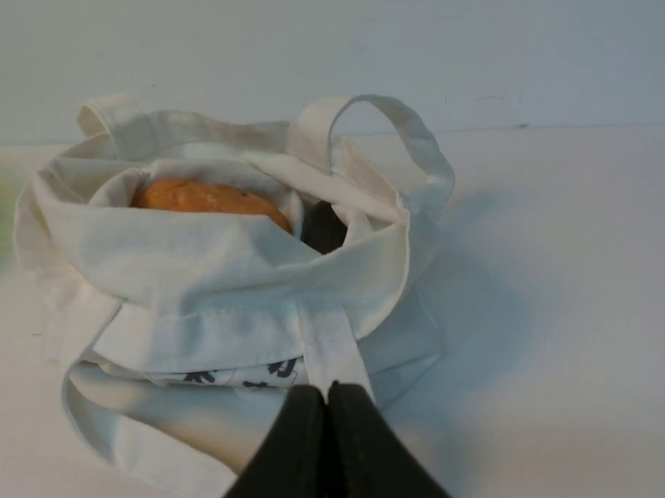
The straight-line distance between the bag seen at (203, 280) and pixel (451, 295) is 19.1 centimetres.
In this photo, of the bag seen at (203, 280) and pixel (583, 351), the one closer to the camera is the bag seen at (203, 280).
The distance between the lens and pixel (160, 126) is 42.2 centimetres.
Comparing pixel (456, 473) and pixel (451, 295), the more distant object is pixel (451, 295).
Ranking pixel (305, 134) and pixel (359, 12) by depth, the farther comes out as pixel (359, 12).
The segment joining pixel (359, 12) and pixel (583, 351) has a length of 33.3 centimetres.
